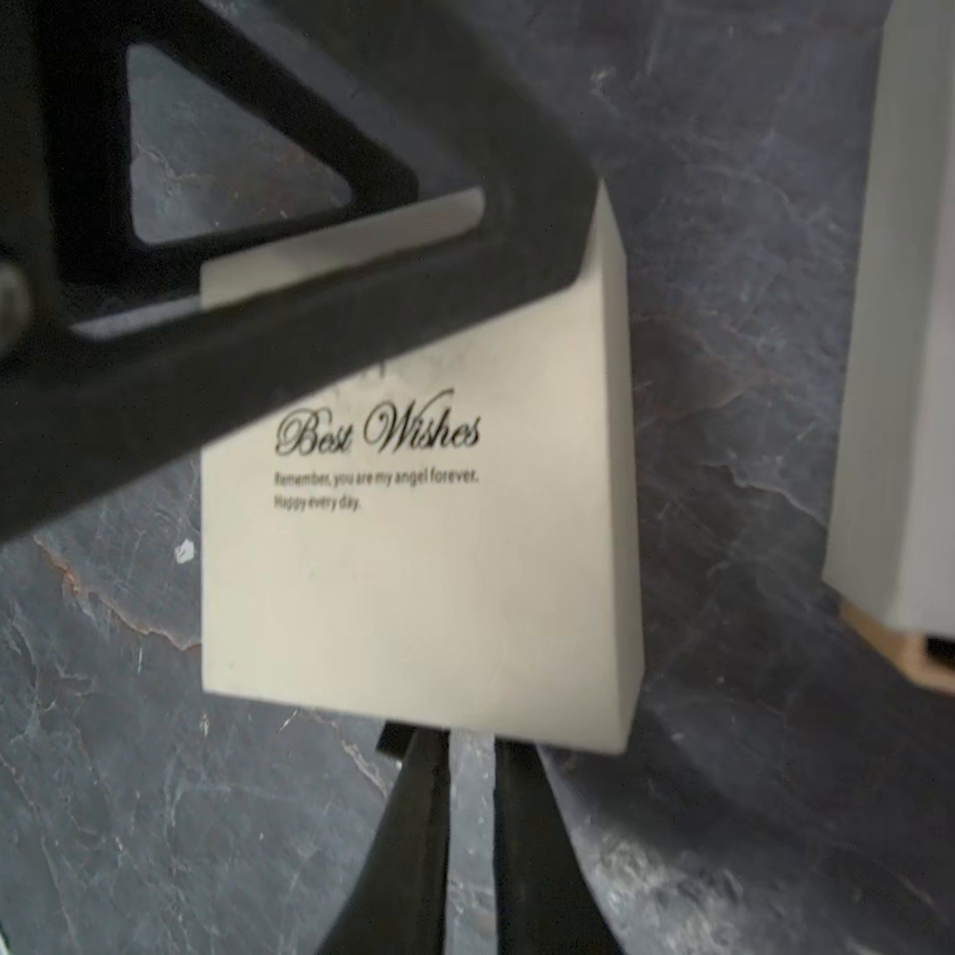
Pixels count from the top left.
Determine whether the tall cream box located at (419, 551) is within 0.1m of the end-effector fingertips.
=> yep
